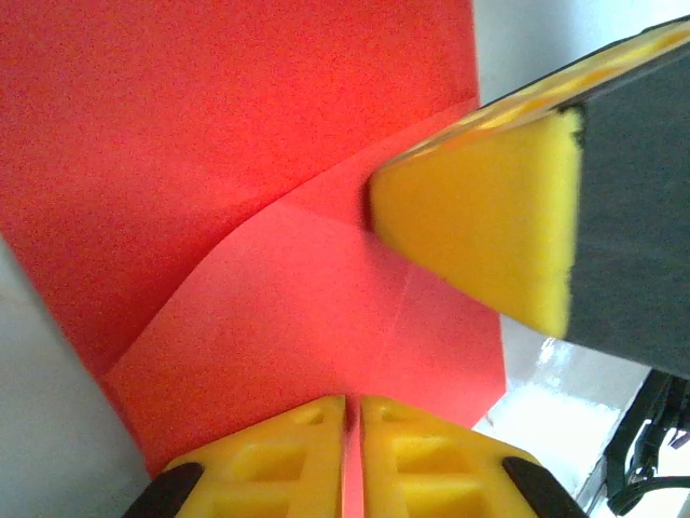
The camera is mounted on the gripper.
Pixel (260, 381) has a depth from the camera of 3.1 inches.
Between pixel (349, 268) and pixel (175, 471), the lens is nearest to pixel (175, 471).
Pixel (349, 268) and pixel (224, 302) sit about 1.1 inches from each other.
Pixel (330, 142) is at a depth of 3.1 inches.
